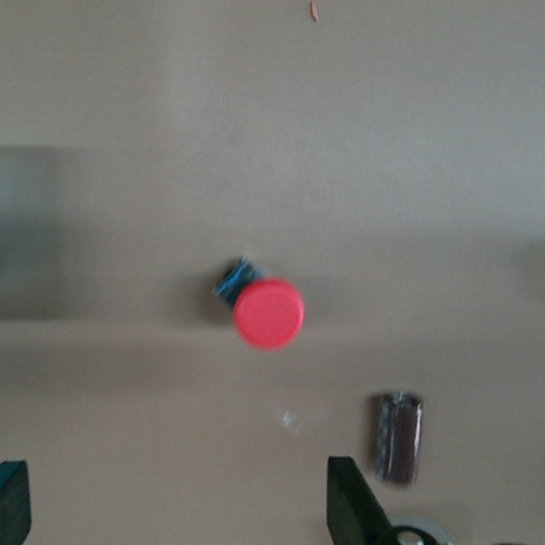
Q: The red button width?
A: About 37 millimeters.
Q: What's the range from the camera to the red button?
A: About 267 millimeters.
